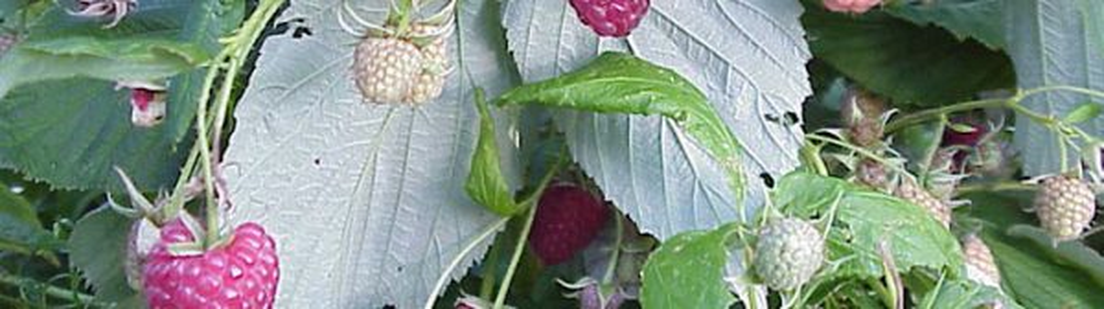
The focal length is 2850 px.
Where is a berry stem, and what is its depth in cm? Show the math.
Position in the image: (941, 113)
Endpoints: (885, 125), (1007, 100)
Size in the image = √((1007 − 885)² + (125 − 100)²) = 125 px
Actual size ≈ 3.1 cm
Distance = focal length × actual size ÷ size in the image = 2850 × 3.1 ÷ 125 = 70.7 cm
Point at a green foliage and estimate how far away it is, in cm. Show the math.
Position in the image: (637, 98)
Endpoints: (503, 94), (736, 138)
Size in the image = √((736 − 503)² + (138 − 94)²) = 237 px
Actual size ≈ 5.1 cm
Distance = focal length × actual size ÷ size in the image = 2850 × 5.1 ÷ 237 = 61.3 cm
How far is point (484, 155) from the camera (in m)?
0.643
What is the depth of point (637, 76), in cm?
62.2
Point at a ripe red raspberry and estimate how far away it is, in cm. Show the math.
Position in the image: (565, 223)
Endpoints: (540, 256), (587, 192)
Size in the image = √((587 − 540)² + (256 − 192)²) = 79 px
Actual size ≈ 2.0 cm
Distance = focal length × actual size ÷ size in the image = 2850 × 2.0 ÷ 79 = 72.2 cm
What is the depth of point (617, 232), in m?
0.692
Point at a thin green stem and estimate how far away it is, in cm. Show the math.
Position in the image: (207, 173)
Endpoints: (210, 68), (212, 243)
Size in the image = √((212 − 210)² + (243 − 68)²) = 175 px
Actual size ≈ 3.7 cm
Distance = focal length × actual size ÷ size in the image = 2850 × 3.7 ÷ 175 = 60.3 cm
